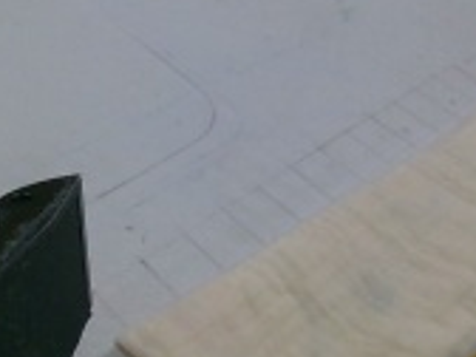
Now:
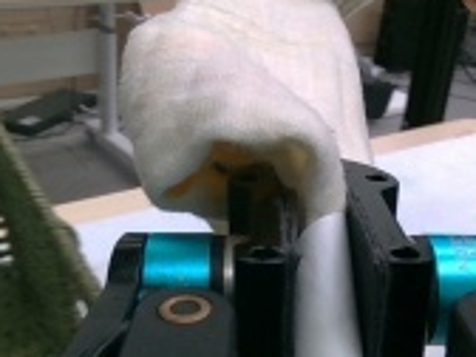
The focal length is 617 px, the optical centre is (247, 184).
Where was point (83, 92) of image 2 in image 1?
out of view
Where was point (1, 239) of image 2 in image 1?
out of view
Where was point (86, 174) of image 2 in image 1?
out of view
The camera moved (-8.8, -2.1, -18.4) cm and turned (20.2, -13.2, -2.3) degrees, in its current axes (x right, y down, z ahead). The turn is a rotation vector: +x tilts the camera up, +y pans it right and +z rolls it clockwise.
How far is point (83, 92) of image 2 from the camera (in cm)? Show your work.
Match in image 1: out of view, so can't triangulate
Depth ~ 261.8 cm
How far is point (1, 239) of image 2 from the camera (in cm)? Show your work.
Match in image 1: out of view, so can't triangulate
Depth ~ 42.2 cm
